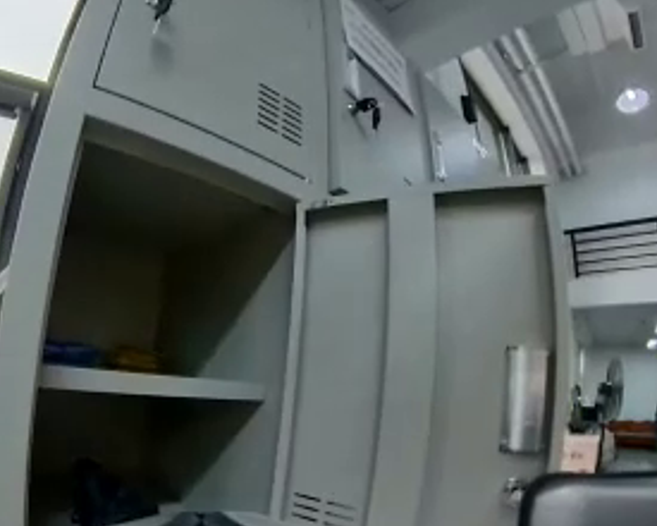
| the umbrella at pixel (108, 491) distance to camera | 28.4 cm. |
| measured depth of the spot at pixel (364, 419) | 32.9 cm. |
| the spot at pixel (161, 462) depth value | 49.1 cm. |
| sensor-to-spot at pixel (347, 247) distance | 38.7 cm. |
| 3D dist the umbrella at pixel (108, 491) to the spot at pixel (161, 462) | 22.7 cm. |
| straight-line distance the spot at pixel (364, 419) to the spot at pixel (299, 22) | 51.4 cm. |
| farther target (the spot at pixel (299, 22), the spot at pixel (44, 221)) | The spot at pixel (299, 22). |
